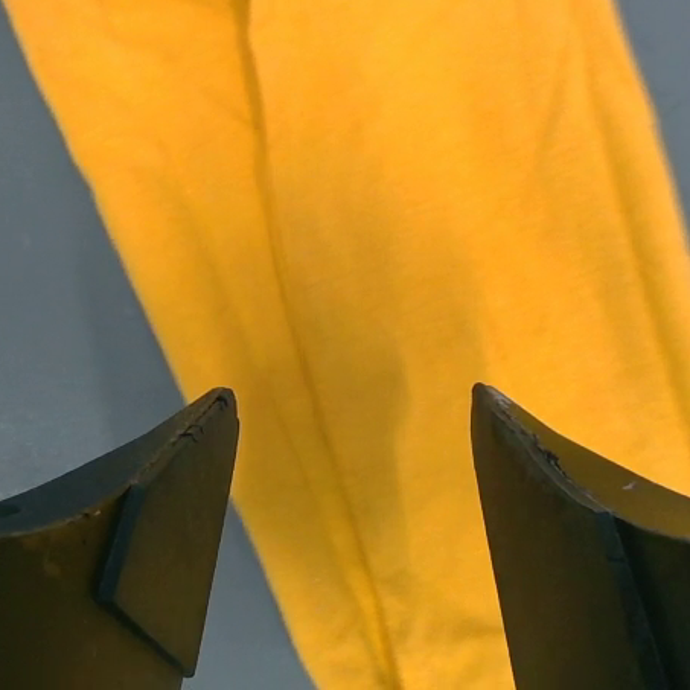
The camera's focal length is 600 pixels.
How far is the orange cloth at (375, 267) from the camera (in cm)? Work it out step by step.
Real size ~ 16.6 cm
Endpoints: (171, 361), (657, 138)
Size in pixels = sqrt((657 - 171)**2 + (361 - 138)**2) = 535 px
Depth = focal length * real size / size in pixels = 600 * 16.6 / 535 = 18.6 cm
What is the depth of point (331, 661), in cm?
17.2
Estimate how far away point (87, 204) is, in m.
0.18
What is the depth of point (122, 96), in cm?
17.5
